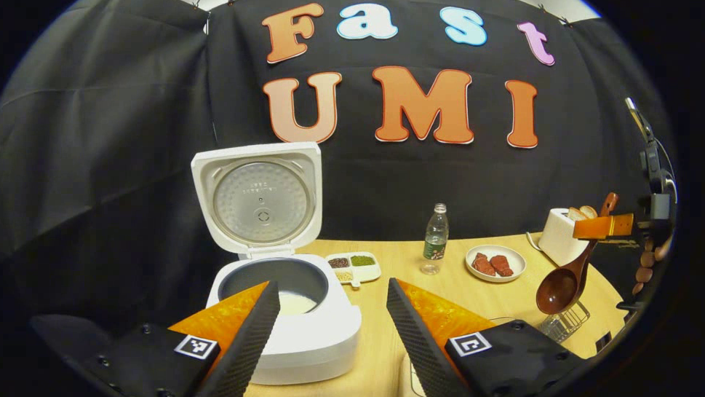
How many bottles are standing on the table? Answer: There is one bottle standing on the table.
What is the depth value of the white rice cooker at [299, 341]? Answer: Measured from the camera, the white rice cooker at [299, 341] is 229 millimeters away.
What distance separates the plastic bottle at [436, 239] from the camera? Answer: In camera coordinates, the plastic bottle at [436, 239] has a depth of 579 millimeters.
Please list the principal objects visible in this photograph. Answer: A rice cooker, a divided dish, a bottle, a plate of reddish-brown food, a toaster with bread, a ladle and decorative letters are visible.
In three-dimensional space, how far apart are the plastic bottle at [436, 239] and the surface at [498, 232]? Answer: In the real scene, the plastic bottle at [436, 239] and the surface at [498, 232] are separated by 450 millimeters, point to point.
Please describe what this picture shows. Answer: The picture shows two gripper fingers before a wooden table with an open white rice cooker, a bottle and several food items, set against a black curtain decorated with large colourful letters.
